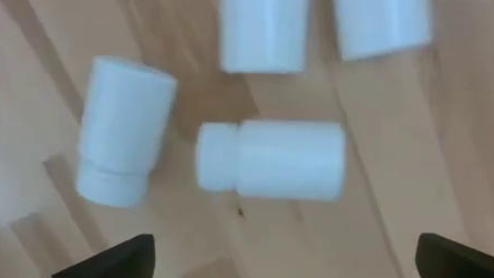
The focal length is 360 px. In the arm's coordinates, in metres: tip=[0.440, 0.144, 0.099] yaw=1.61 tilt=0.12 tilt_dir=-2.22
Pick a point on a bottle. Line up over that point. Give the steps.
Bottle: pixel (265, 157)
Where the gripper would land: (288, 184)
Error right in the image ≈ -0.011 m
Error up in the image ≈ 0.013 m
Image right, in the arm's axes = (cos(yaw), sin(yaw)) = (cos(1.61), sin(1.61)) = (-0.039, 0.999)
Image up, in the arm's axes = (-sin(yaw), cos(yaw)) = (-0.999, -0.039)
Move = error right × image right + error up × image up = -0.011 × (-0.039, 0.999) + 0.013 × (-0.999, -0.039) = (-0.013, -0.011) m
New position = tip + move = (0.440, 0.144) + (-0.013, -0.011) = (0.427, 0.133) m
Distance to move = √((-0.013)² + (-0.011)²) = 0.017 m
Lined up already (within 0.02 m)? 0.017 < 0.02, so yes
